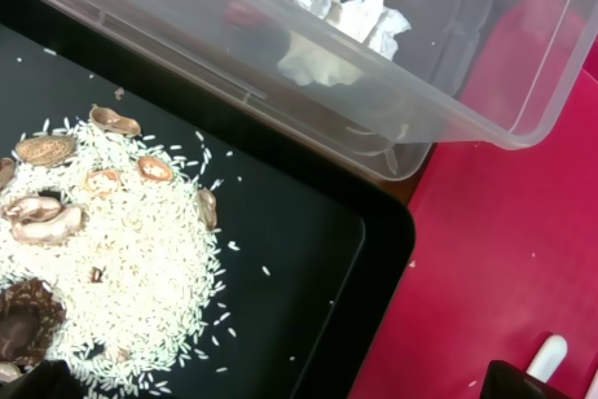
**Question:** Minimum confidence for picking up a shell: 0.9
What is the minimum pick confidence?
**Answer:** The minimum pick confidence is 0.9.

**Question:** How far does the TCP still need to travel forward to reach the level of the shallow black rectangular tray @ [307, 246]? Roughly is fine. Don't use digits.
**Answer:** Sixteen centimetres.

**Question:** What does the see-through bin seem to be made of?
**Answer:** It seems to be made of clear plastic.

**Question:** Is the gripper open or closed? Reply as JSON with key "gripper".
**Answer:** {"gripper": "open"}

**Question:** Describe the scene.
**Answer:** A black tray holds a pile of white rice-like grains with peanut shells and some dark brown debris on it. Beside it is a clear bin with crumpled white material inside. A red surface lies to the right, with a few stray bits on it.

